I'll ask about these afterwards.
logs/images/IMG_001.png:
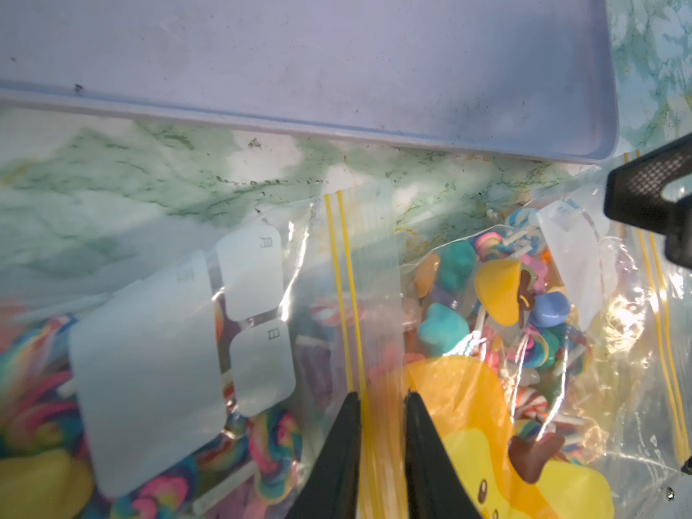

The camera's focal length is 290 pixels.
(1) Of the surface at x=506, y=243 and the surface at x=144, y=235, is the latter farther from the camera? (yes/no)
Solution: no
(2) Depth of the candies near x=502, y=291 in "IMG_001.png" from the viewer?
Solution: The z-distance from the camera to the candies near x=502, y=291 in "IMG_001.png" is 12.2 centimetres.
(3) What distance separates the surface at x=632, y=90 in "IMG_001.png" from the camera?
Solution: The camera sees the surface at x=632, y=90 in "IMG_001.png" at a depth of 23.9 centimetres.
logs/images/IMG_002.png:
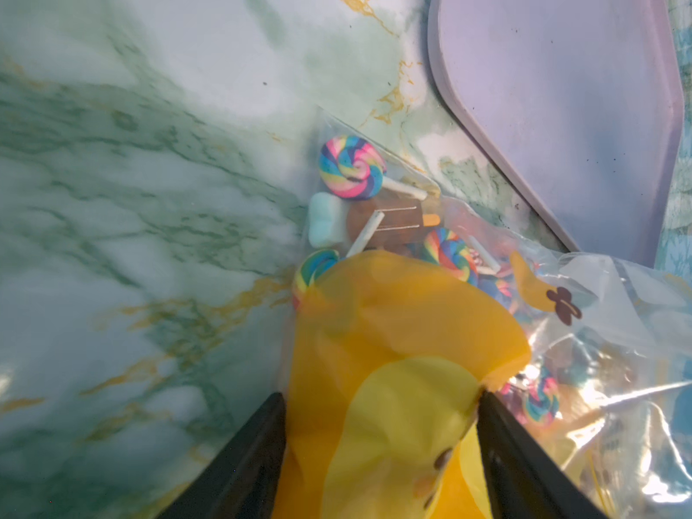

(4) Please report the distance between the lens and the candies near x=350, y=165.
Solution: The camera is separated from the candies near x=350, y=165 by 10.7 centimetres.
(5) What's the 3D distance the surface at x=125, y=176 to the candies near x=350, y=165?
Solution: The straight-line distance between the surface at x=125, y=176 and the candies near x=350, y=165 is 6.7 centimetres.
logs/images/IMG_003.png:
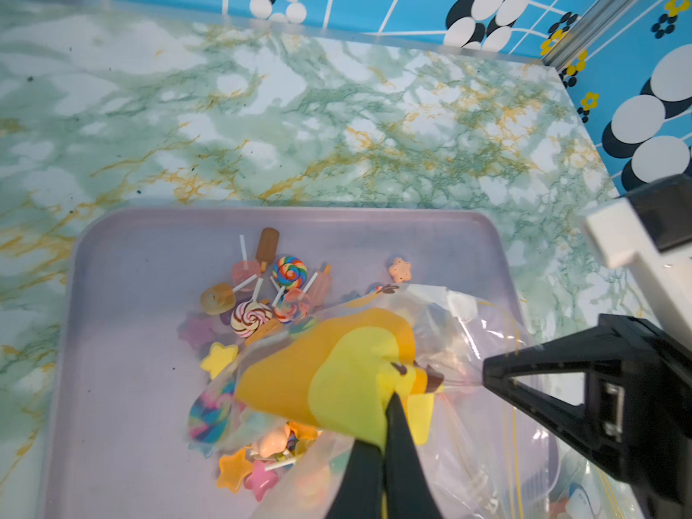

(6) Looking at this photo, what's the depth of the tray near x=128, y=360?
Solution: The camera's distance to the tray near x=128, y=360 comes out to 21.5 centimetres.
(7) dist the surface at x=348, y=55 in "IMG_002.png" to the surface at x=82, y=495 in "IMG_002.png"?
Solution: The distance separating the surface at x=348, y=55 in "IMG_002.png" and the surface at x=82, y=495 in "IMG_002.png" is roughly 15.7 centimetres.
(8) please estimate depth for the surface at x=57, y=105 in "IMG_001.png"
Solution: The picture puts the surface at x=57, y=105 in "IMG_001.png" at a depth of 10.3 centimetres.
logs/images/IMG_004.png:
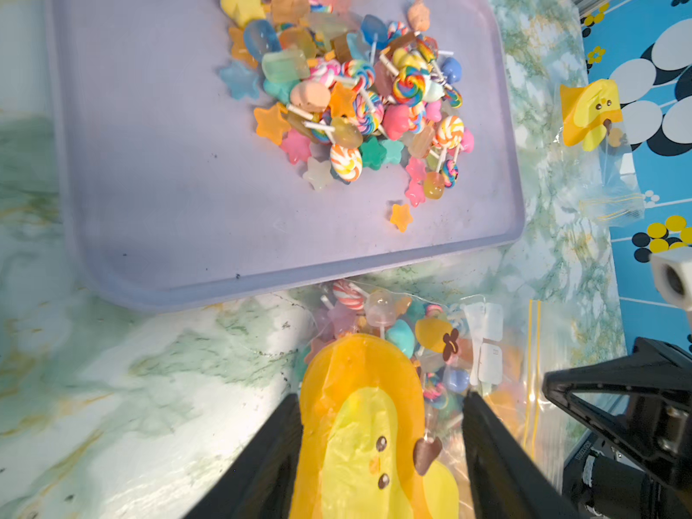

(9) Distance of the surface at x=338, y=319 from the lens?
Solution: The surface at x=338, y=319 appears at a camera distance of 19.5 centimetres.
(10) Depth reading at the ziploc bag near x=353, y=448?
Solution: The camera's distance to the ziploc bag near x=353, y=448 comes out to 17.6 centimetres.
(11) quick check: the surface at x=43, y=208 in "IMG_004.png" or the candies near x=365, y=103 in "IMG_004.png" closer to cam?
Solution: Comparing how far the surface at x=43, y=208 in "IMG_004.png" and the candies near x=365, y=103 in "IMG_004.png" are from the camera, the nearer is the surface at x=43, y=208 in "IMG_004.png".
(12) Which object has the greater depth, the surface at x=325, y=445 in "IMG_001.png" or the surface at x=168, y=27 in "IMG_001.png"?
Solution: Of the surface at x=325, y=445 in "IMG_001.png" and the surface at x=168, y=27 in "IMG_001.png", the one sitting further away is the surface at x=168, y=27 in "IMG_001.png".
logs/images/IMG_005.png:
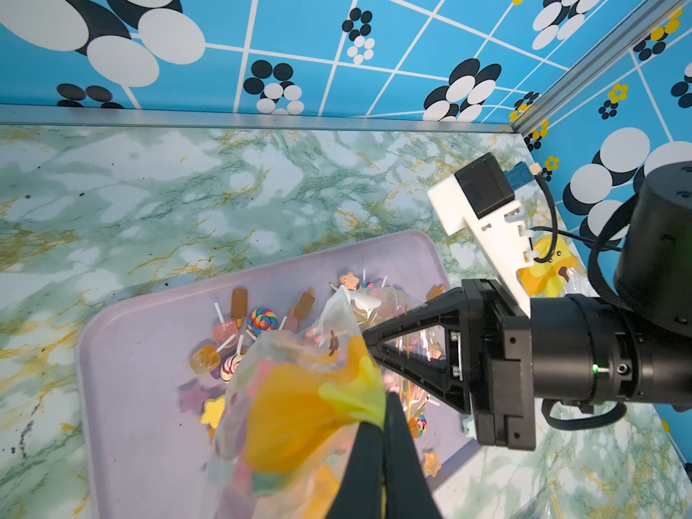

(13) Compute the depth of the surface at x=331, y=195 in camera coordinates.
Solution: From the lens, the surface at x=331, y=195 is about 39.6 centimetres away.
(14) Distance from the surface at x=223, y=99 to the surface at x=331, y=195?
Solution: A string stretched from the surface at x=331, y=195 to the surface at x=223, y=99 would measure 18.0 centimetres.
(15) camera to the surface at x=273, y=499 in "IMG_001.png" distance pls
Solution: Looking through the camera, the surface at x=273, y=499 in "IMG_001.png" is about 10.9 centimetres away.
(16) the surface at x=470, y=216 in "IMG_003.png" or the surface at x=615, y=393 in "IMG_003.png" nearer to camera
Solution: Comparing the surface at x=470, y=216 in "IMG_003.png" and the surface at x=615, y=393 in "IMG_003.png", the smaller distance from the camera belongs to the surface at x=615, y=393 in "IMG_003.png".
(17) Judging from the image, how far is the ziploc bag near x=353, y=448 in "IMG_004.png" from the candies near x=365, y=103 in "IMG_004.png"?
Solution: The straight-line distance between the ziploc bag near x=353, y=448 in "IMG_004.png" and the candies near x=365, y=103 in "IMG_004.png" is 20.8 centimetres.
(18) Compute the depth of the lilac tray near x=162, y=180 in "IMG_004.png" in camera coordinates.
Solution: The depth of the lilac tray near x=162, y=180 in "IMG_004.png" is 16.0 centimetres.
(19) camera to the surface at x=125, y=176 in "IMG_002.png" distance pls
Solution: Relative to the camera, the surface at x=125, y=176 in "IMG_002.png" sits at a depth of 8.9 centimetres.
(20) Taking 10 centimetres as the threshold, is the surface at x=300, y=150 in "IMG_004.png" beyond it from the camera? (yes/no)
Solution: yes
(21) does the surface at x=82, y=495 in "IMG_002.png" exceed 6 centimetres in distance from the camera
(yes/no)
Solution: yes
